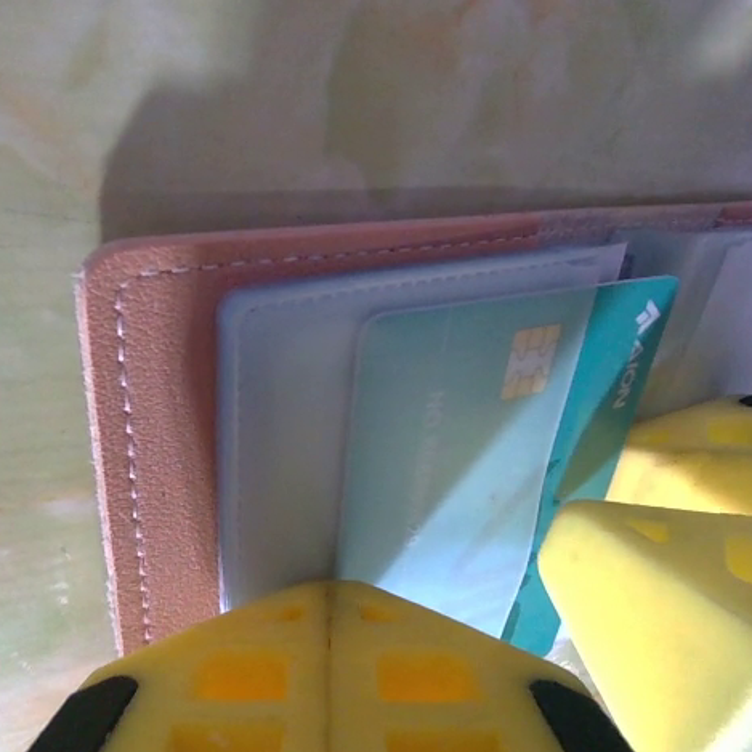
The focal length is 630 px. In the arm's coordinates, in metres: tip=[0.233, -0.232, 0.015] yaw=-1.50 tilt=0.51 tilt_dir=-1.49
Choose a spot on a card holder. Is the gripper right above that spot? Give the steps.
Card holder: at (154, 427)
Where the gripper would land: (329, 574)
Error right in the picture: about -0.022 m
Error up in the picture: about 0.033 m
Picture right, in the arm's axes = (cos(yaw), sin(yaw)) = (cos(-1.50), sin(-1.50)) = (0.071, -0.997)
Picture up, in the arm's axes = (-sin(yaw), cos(yaw)) = (0.997, 0.071)
Move = error right * picture right + error up * picture up = -0.022 * (0.071, -0.997) + 0.033 * (0.997, 0.071) = (0.031, 0.024) m
New position = tip + move = (0.233, -0.232) + (0.031, 0.024) = (0.264, -0.208) m
Length of the move = sqrt(0.031^2 + 0.024^2) = 0.039 m
Lined up (within 0.02 m)? 0.039 >= 0.02, so no
